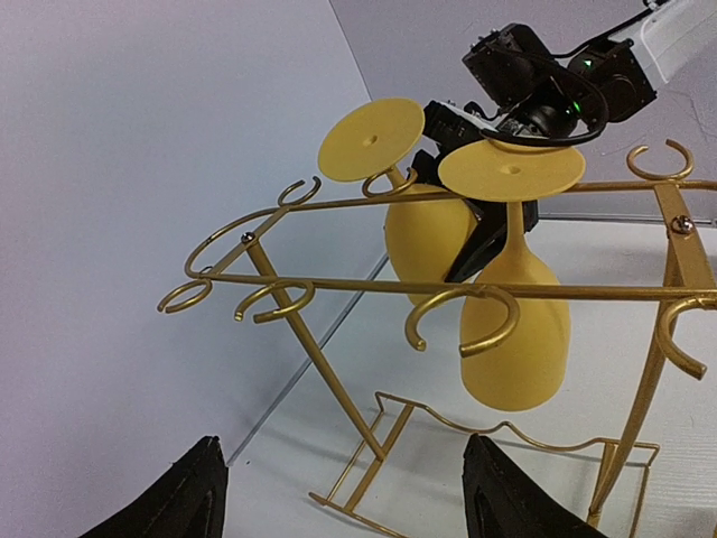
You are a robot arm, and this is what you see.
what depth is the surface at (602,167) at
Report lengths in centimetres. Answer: 57.9cm
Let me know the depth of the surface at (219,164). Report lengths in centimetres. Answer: 49.7cm
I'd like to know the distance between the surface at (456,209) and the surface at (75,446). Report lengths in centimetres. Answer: 49.1cm
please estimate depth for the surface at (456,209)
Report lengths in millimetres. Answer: 285mm
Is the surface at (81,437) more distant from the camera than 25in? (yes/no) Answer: no
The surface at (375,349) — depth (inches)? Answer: 22.9in
